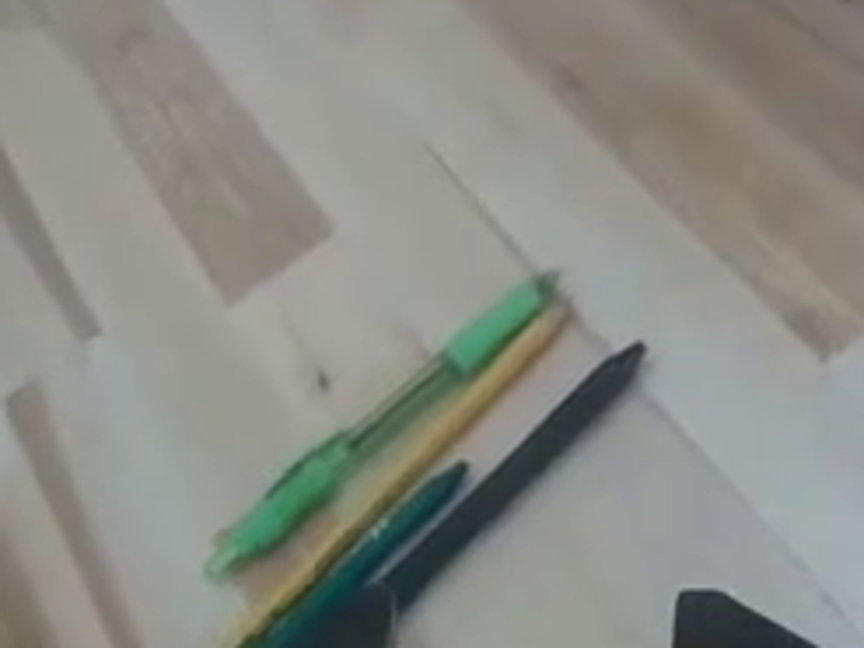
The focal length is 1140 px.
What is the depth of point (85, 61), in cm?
48.1
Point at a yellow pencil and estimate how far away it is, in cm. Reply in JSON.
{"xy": [533, 341], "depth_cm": 35.3}
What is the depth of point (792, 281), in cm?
33.9
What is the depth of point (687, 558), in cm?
31.2
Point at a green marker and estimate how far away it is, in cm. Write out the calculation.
Position in the image: (306, 485)
Endpoints: (207, 572), (551, 273)
Size in pixels = √((551 − 207)² + (572 − 273)²) = 456 px
Actual size ≈ 14.3 cm
Depth = focal length × actual size / size in pixels = 1140 × 14.3 / 456 = 35.8 cm
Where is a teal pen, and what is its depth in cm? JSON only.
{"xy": [414, 513], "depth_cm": 33.7}
